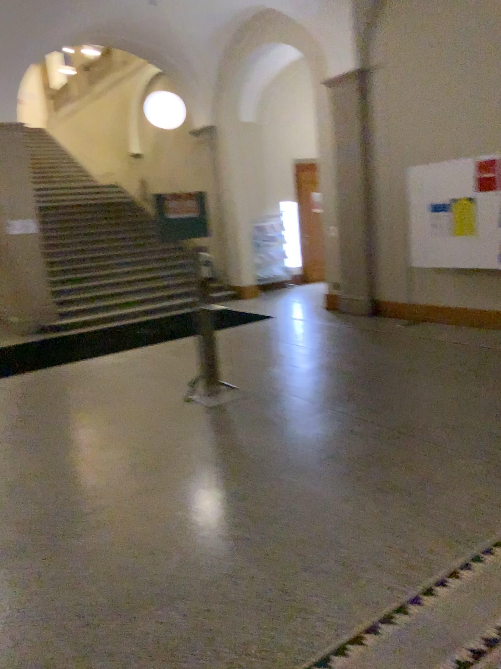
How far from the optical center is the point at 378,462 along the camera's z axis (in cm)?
337

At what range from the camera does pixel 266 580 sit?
238 centimetres

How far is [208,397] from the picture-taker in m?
4.85

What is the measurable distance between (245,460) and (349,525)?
1016 mm

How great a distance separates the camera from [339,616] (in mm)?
2137

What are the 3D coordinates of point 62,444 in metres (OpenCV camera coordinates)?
(-1.40, 0.87, 4.13)

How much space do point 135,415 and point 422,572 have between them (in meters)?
2.84

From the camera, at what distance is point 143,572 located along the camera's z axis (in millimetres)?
2512

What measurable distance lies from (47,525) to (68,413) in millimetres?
1918

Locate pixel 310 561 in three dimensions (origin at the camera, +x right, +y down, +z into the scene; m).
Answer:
(0.27, 1.05, 2.48)

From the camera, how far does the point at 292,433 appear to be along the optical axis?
394 centimetres

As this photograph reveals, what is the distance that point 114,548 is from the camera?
8.91 ft

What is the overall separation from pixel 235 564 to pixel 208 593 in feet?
0.70

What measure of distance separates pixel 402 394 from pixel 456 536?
78.2 inches

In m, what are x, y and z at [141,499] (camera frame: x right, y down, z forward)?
(-0.63, 0.99, 3.19)

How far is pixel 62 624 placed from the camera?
2.22 m

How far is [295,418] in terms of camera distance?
4.23 meters
